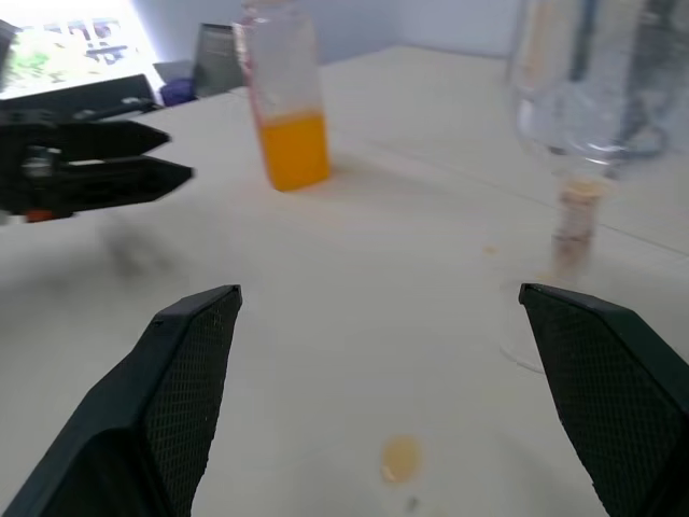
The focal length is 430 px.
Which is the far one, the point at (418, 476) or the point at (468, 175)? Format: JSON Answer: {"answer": "point at (468, 175)"}
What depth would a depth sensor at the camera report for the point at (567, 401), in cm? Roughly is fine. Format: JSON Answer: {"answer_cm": 8}
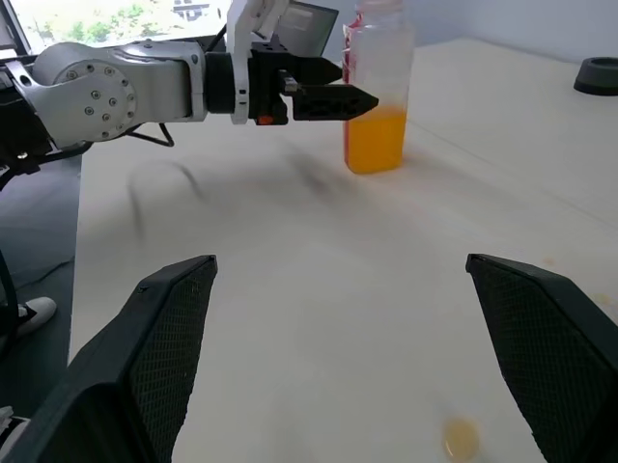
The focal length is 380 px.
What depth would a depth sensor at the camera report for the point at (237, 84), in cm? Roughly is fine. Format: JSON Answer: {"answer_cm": 29}
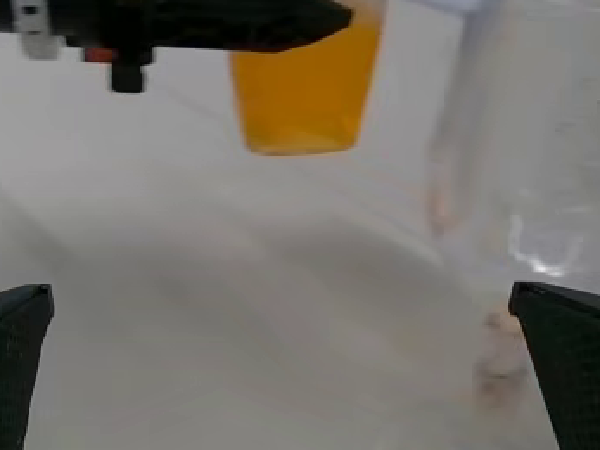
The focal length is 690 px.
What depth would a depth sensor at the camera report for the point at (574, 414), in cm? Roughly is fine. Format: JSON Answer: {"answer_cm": 9}
